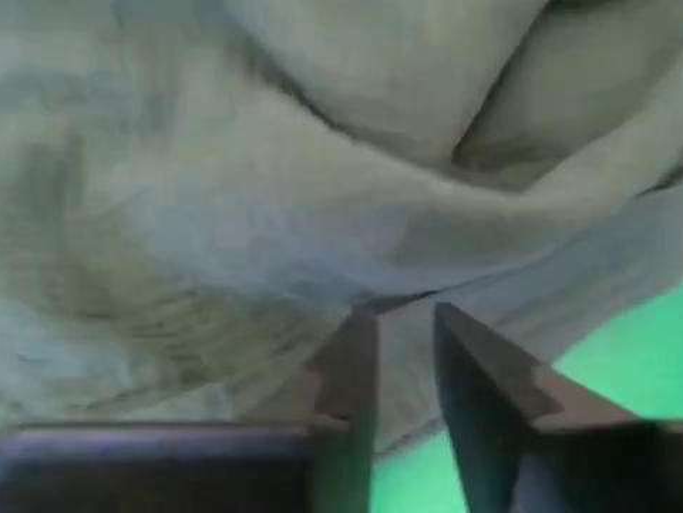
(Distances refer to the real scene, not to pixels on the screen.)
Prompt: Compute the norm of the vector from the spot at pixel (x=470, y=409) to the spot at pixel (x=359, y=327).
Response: 1.0 inches

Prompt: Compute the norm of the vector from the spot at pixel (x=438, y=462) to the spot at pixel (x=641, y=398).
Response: 2.9 inches

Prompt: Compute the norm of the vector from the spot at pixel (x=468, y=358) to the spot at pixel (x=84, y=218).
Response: 4.0 inches

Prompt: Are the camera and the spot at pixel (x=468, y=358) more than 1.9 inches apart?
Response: Yes

